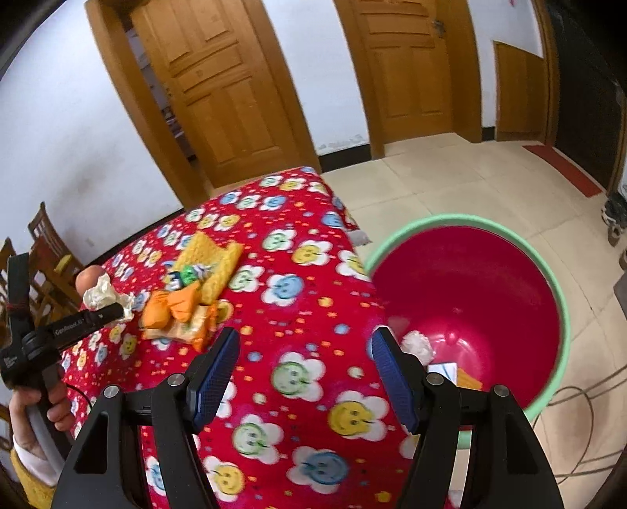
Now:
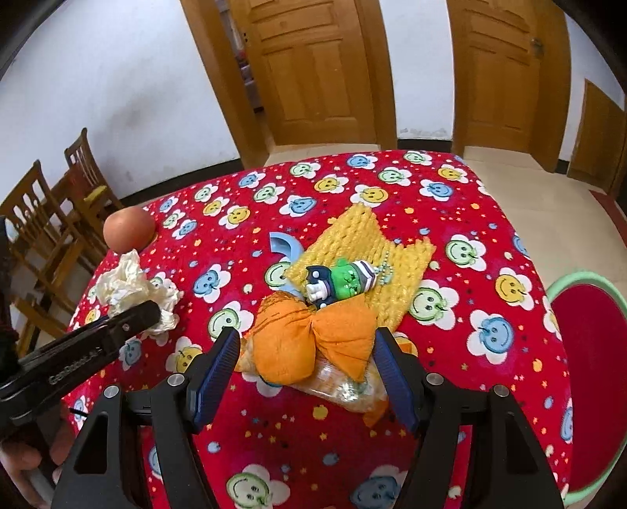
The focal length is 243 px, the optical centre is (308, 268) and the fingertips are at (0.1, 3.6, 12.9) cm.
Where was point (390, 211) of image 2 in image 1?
[235, 229]
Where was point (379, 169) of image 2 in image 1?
[239, 200]
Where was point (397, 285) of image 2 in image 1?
[215, 272]
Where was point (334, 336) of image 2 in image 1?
[172, 302]
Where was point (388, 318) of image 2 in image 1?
[208, 291]
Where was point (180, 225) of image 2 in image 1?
[124, 272]
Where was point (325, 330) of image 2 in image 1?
[170, 300]
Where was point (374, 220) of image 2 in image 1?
[209, 238]
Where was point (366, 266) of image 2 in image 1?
[198, 266]
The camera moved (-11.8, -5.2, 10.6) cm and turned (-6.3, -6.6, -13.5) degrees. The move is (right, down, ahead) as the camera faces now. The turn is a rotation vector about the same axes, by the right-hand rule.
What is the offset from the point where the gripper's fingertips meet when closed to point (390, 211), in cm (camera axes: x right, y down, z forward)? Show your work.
Same point in image 1: (235, 229)
Lens distortion: too large to triangulate
Depth ≈ 21.0 cm
Right of the camera ≈ 7.6 cm
Down from the camera ≈ -5.2 cm
Offset = (right, down, depth) - fingertips = (7.6, -5.2, 21.0) - (0.1, 3.6, 12.9) = (7.5, -8.8, 8.1) cm
Between the fingers? no
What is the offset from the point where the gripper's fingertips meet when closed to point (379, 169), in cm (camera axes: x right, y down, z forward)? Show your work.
Same point in image 1: (239, 200)
Lens distortion: too large to triangulate
Depth ≈ 25.7 cm
Right of the camera ≈ 8.3 cm
Down from the camera ≈ -11.5 cm
Offset = (right, down, depth) - fingertips = (8.3, -11.5, 25.7) - (0.1, 3.6, 12.9) = (8.2, -15.1, 12.8) cm
Between the fingers? no
